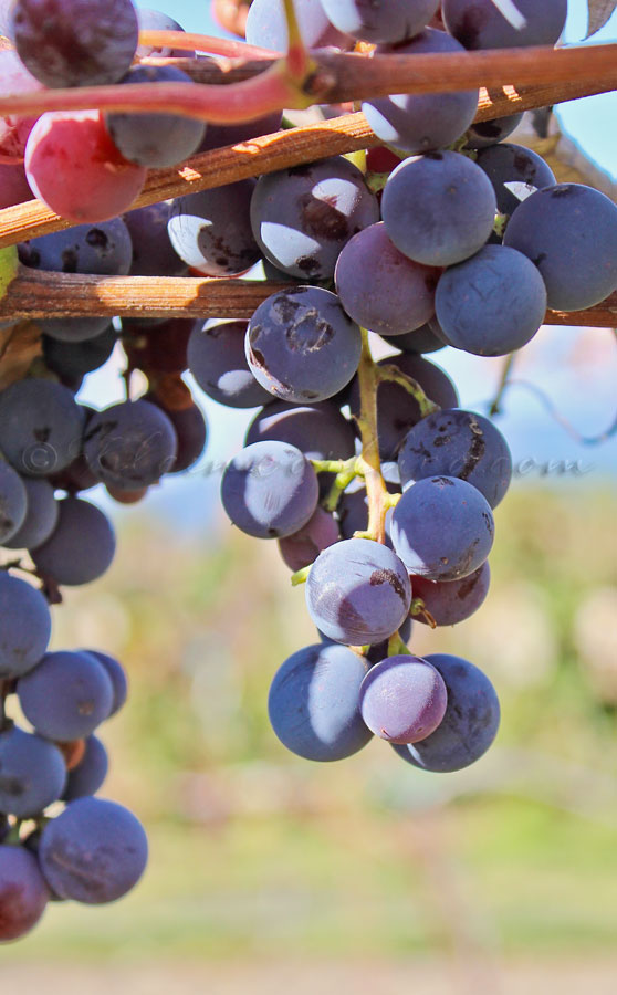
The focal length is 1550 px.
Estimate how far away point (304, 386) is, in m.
0.185
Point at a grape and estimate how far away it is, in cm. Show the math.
Location: (311, 215)
Endpoints: (263, 253), (362, 174)
Size in pixels = √((362 - 263)² + (253 - 174)²) = 127 px
Physical size ≈ 1.5 cm
Distance = focal length × physical size / size in pixels = 1550 × 1.5 / 127 = 18.3 cm
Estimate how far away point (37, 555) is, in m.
0.234
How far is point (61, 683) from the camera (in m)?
0.224
